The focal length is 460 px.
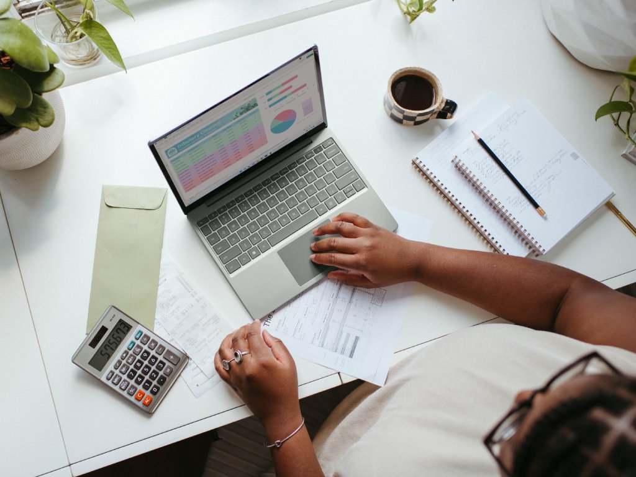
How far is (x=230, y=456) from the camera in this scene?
3.21 ft

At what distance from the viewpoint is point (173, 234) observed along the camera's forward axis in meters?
0.84

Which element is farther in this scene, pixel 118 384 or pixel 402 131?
pixel 402 131

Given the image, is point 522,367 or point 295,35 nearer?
point 522,367

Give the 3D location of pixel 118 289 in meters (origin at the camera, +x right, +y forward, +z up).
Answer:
(-0.35, 0.80, -0.09)

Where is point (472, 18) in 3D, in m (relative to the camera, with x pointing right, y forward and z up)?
(0.34, 1.00, 0.48)

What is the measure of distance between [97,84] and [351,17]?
542 millimetres

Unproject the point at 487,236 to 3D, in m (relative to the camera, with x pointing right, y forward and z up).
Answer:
(0.32, 0.87, 0.00)

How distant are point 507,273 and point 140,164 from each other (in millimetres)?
700

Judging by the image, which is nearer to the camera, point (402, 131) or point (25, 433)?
point (25, 433)

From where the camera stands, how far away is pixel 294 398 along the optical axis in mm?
771

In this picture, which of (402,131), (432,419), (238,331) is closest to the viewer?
(432,419)

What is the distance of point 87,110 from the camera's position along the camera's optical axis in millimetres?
896

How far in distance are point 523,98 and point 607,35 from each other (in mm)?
181

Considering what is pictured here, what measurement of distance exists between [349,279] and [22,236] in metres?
0.59

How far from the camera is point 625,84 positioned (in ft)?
2.98

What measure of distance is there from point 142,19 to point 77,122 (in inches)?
10.5

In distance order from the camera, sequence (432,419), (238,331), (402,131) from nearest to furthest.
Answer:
(432,419)
(238,331)
(402,131)

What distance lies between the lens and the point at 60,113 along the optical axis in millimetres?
814

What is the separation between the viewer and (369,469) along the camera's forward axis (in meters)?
0.65

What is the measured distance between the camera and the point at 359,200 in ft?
2.88

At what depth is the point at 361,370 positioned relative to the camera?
796mm

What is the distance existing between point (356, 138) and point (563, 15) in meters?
0.50
